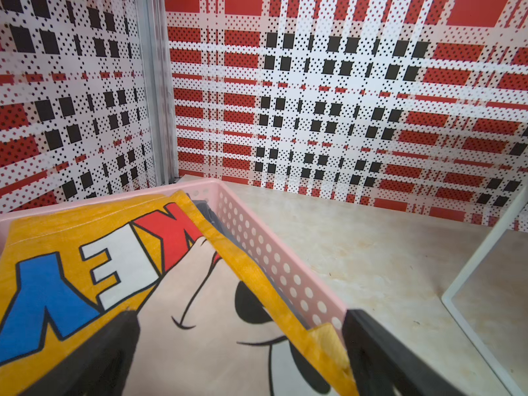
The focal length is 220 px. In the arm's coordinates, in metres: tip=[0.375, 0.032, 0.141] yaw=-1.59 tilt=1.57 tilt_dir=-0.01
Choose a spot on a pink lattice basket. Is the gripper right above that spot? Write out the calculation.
Pink lattice basket: pixel (262, 239)
Spot straight below the gripper: (233, 389)
Offset right in the picture: about 0.028 m
Offset up in the picture: about 0.136 m
Picture right, in the arm's axes = (cos(yaw), sin(yaw)) = (cos(-1.59), sin(-1.59)) = (-0.019, -1.000)
Picture up, in the arm's axes = (-sin(yaw), cos(yaw)) = (1.000, -0.019)
Move = offset right * picture right + offset up * picture up = 0.028 * (-0.019, -1.000) + 0.136 * (1.000, -0.019) = (0.135, -0.031) m
Goal = tip + move = (0.375, 0.032) + (0.135, -0.031) = (0.510, 0.001) m
Distance to move = sqrt(0.135^2 + (-0.031)^2) = 0.139 m
Lined up (within 0.02 m)? 0.139 >= 0.02, so no
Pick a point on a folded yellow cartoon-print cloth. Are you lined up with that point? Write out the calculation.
Folded yellow cartoon-print cloth: pixel (63, 239)
Spot straight below the gripper: (233, 389)
Offset right in the picture: about -0.153 m
Offset up in the picture: about 0.095 m
Picture right, in the arm's axes = (cos(yaw), sin(yaw)) = (cos(-1.59), sin(-1.59)) = (-0.019, -1.000)
Picture up, in the arm's axes = (-sin(yaw), cos(yaw)) = (1.000, -0.019)
Move = offset right * picture right + offset up * picture up = -0.153 * (-0.019, -1.000) + 0.095 * (1.000, -0.019) = (0.098, 0.151) m
Goal = tip + move = (0.375, 0.032) + (0.098, 0.151) = (0.473, 0.183) m
Distance to move = sqrt(0.098^2 + 0.151^2) = 0.180 m
Lined up (within 0.02 m)? 0.180 >= 0.02, so no
